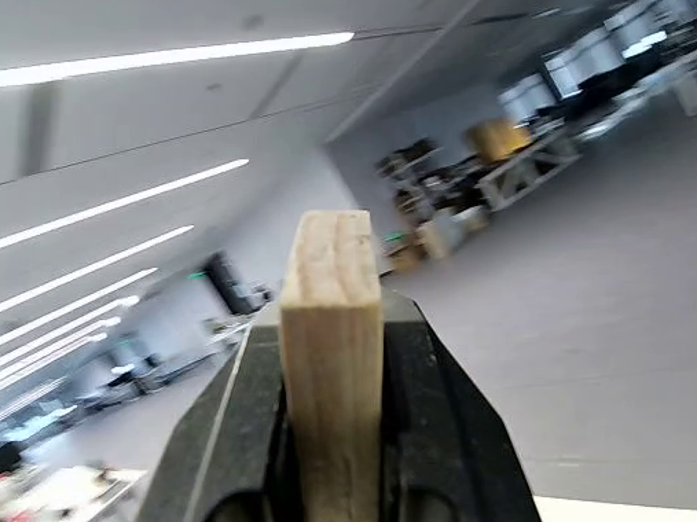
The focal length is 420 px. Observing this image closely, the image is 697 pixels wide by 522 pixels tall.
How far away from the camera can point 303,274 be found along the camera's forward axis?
0.063 metres

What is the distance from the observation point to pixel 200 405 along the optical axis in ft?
0.221

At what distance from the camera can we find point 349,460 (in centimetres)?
6.6

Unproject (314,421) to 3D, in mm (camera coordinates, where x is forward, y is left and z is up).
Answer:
(62, 5, -24)

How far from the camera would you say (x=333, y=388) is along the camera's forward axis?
6.1 centimetres

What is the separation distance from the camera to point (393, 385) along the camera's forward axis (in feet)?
0.214

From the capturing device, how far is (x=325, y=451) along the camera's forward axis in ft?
0.213

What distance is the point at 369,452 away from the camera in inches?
2.59

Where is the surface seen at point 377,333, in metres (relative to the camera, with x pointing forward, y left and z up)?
(0.058, -0.004, -0.010)

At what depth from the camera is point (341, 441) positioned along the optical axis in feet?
0.212

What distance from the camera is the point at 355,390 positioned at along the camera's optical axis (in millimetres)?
62

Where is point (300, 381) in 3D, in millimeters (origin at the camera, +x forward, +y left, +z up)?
(60, 7, -18)
